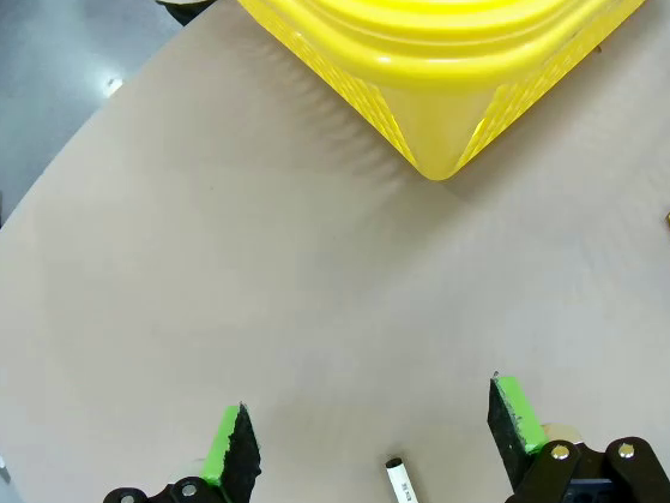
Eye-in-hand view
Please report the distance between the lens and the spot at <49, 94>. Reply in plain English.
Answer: Maybe 157.1 centimetres.
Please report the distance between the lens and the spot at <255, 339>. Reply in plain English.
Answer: Maybe 25.6 centimetres.
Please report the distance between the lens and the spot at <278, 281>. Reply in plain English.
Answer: Maybe 25.9 centimetres.
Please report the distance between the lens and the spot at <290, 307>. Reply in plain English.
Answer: Maybe 25.5 centimetres.
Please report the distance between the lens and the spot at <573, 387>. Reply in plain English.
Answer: Maybe 21.4 centimetres.
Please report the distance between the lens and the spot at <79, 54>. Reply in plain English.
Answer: Maybe 157.5 centimetres.
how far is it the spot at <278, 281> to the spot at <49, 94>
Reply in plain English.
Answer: Approximately 195.9 centimetres.
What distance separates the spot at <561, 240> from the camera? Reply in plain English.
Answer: Depth: 22.9 centimetres.
